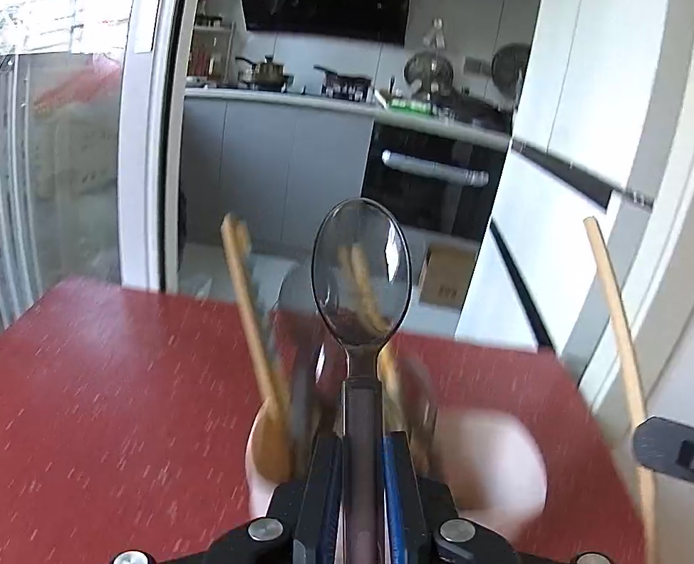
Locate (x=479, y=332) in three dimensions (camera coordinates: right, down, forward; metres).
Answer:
(0.389, 0.145, 1.249)

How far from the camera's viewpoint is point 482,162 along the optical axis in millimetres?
1814

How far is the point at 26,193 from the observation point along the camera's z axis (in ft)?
2.023

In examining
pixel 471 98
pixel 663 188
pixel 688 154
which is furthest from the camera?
pixel 471 98

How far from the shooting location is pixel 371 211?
14.9cm

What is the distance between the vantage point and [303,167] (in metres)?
1.942

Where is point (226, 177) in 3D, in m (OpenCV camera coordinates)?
(-0.575, -0.504, 2.014)

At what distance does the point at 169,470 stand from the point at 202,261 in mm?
1779

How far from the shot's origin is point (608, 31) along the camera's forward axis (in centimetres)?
60.2

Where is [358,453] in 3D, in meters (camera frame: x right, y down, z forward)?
(0.003, 0.045, 0.111)

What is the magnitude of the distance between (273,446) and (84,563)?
7.40 inches

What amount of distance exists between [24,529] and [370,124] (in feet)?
6.051

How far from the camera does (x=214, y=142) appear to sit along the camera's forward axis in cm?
195.1

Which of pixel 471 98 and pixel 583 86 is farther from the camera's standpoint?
pixel 471 98

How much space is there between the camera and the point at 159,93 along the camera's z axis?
486 mm

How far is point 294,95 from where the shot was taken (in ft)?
5.978

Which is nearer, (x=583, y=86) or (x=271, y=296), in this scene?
(x=583, y=86)

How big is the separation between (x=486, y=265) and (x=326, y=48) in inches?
60.91

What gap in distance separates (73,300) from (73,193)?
0.222m

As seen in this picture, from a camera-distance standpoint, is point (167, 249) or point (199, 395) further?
point (167, 249)

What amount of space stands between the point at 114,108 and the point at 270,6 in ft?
6.521

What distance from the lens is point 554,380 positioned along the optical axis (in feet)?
1.745

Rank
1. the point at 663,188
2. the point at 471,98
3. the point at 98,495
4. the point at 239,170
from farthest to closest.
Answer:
the point at 239,170, the point at 471,98, the point at 663,188, the point at 98,495
